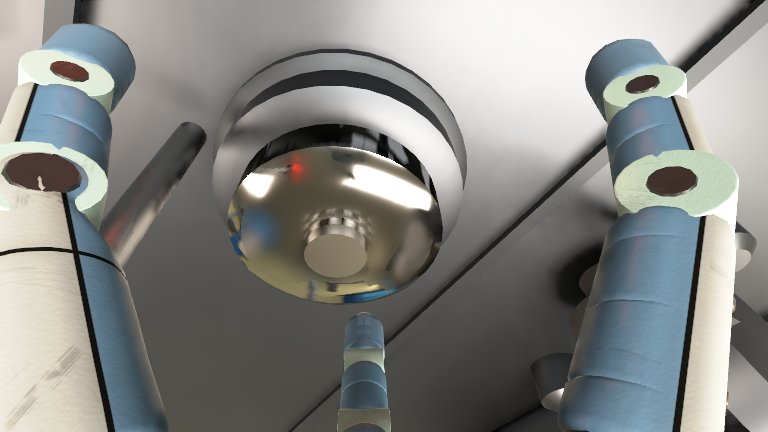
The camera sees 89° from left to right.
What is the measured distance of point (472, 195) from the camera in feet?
1.219

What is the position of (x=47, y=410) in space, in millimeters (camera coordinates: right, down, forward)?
(-38, 22, 44)

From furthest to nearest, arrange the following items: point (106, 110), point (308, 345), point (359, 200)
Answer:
point (308, 345), point (359, 200), point (106, 110)

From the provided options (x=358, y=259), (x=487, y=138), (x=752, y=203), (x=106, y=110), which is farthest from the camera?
(x=752, y=203)

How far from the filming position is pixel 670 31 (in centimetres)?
28.1

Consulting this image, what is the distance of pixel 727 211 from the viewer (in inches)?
2.46

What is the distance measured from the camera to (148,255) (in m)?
0.410

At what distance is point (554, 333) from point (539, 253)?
0.167 meters

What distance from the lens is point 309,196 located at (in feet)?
0.828

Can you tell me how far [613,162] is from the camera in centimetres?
8.4

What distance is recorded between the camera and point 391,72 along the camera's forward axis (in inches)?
11.09

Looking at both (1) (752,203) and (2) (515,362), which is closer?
(1) (752,203)

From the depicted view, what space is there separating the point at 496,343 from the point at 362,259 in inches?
13.59

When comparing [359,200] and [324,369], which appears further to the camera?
[324,369]

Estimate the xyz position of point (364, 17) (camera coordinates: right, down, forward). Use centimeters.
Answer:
(-1.4, -13.8, 26.9)

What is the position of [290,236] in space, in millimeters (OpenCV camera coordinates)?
(-66, 14, 273)

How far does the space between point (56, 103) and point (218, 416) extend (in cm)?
71.9

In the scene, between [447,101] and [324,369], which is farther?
[324,369]

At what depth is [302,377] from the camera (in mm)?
582

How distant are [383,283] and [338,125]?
0.129 meters

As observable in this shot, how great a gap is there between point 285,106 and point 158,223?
0.215 m

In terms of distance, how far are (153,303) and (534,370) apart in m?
0.520

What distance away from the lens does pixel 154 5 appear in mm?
261
